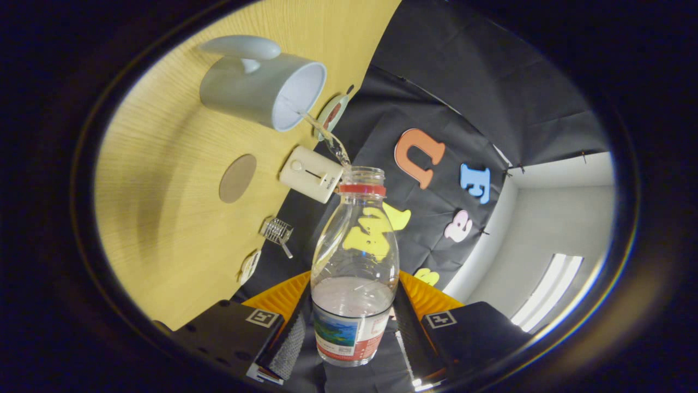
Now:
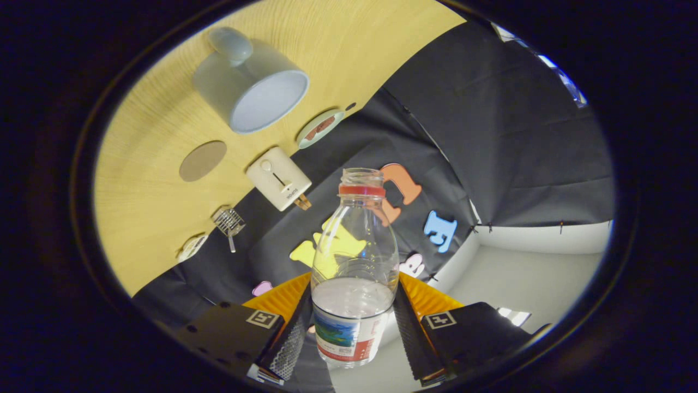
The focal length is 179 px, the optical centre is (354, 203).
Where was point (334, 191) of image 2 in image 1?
hidden
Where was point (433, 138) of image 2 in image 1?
[437, 97]
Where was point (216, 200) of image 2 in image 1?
[259, 214]
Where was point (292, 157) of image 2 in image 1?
[316, 150]
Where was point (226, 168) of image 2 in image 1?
[260, 180]
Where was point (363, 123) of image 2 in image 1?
[369, 100]
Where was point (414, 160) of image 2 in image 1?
[428, 121]
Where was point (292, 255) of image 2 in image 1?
hidden
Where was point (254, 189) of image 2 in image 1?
[291, 191]
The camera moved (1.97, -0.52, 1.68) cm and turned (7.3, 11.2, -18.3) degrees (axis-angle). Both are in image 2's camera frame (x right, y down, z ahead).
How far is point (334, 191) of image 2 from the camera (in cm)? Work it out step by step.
In image 1: hidden, so can't triangulate
Estimated depth ~ 84.0 cm
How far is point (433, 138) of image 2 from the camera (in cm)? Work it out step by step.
In image 1: (437, 97)
Lens distortion: too large to triangulate
Estimated depth ~ 95.7 cm
